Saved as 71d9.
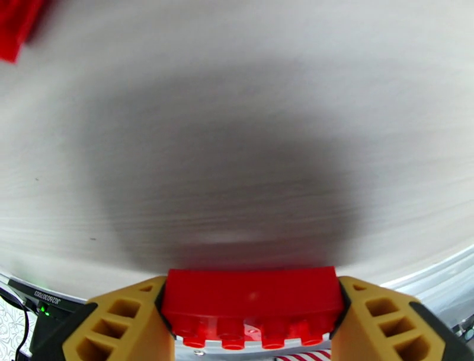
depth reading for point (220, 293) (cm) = 7.8
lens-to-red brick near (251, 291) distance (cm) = 7.8
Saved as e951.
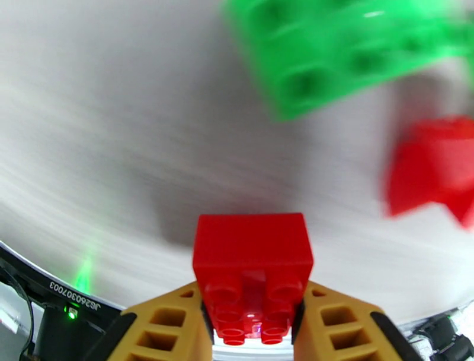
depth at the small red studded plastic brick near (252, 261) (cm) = 6.2
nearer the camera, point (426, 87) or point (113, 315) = point (426, 87)
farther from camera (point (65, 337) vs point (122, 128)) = point (65, 337)
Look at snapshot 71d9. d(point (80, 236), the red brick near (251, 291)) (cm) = 7.2
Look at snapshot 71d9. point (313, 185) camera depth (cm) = 7.1
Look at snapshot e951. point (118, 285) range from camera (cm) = 12.2
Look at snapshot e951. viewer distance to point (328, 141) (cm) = 8.3
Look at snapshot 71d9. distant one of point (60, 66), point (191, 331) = point (191, 331)
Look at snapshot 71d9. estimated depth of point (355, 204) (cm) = 7.6
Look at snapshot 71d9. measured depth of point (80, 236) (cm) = 8.3
